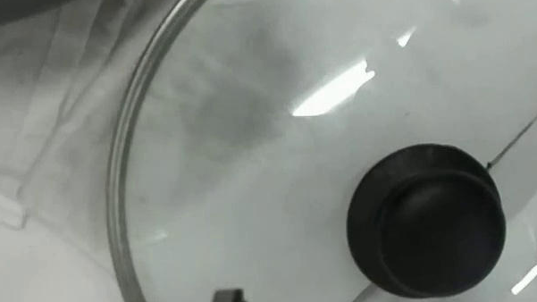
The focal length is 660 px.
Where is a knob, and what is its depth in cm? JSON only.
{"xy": [439, 224], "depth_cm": 23.4}
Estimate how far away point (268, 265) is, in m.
0.290
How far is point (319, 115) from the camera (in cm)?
27.7
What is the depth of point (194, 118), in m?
0.275
